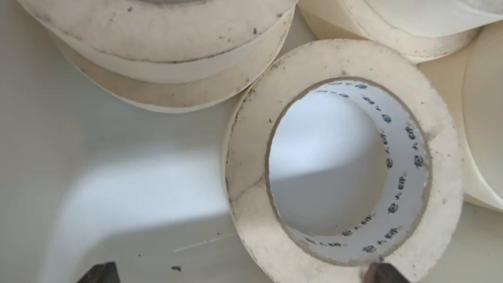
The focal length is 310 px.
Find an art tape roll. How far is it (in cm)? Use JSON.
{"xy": [357, 70], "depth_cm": 15.1}
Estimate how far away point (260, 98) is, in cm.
14.4
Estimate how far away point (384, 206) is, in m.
0.172
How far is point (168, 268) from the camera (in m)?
0.165
